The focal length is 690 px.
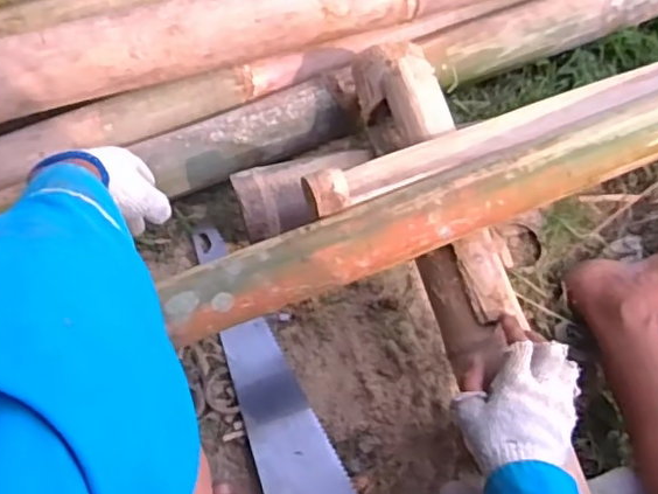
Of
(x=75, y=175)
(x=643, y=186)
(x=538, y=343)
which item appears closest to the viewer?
(x=75, y=175)

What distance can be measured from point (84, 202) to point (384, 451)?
484 millimetres

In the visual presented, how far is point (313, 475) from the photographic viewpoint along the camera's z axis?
0.785 meters

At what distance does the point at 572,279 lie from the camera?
88.4cm

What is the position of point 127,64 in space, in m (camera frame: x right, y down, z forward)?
(-0.242, -0.216, 0.869)

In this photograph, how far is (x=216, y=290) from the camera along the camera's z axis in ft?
2.129

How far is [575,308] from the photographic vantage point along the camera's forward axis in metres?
0.859

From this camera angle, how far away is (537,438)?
0.612 meters

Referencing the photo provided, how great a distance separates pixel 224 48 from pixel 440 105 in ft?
0.940

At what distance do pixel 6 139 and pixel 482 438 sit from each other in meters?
0.696

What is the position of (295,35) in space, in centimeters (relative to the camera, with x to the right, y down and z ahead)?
(-4.1, -26.5, 91.7)

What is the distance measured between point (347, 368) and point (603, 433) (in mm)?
318

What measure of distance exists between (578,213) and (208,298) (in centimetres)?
55.3

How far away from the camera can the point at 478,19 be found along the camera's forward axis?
39.73 inches

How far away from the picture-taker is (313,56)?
97.6cm

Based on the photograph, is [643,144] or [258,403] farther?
[258,403]

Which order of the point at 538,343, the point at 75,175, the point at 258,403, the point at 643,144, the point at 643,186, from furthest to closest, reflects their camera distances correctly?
the point at 643,186, the point at 258,403, the point at 643,144, the point at 538,343, the point at 75,175

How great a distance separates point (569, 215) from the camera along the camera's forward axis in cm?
94.9

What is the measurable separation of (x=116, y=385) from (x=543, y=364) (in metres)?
0.432

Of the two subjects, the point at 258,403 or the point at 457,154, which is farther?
the point at 258,403

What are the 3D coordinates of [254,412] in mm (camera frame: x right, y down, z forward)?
(-88, 201, 820)

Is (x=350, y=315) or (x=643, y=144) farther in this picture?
(x=350, y=315)

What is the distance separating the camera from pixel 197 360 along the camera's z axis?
85.7 cm
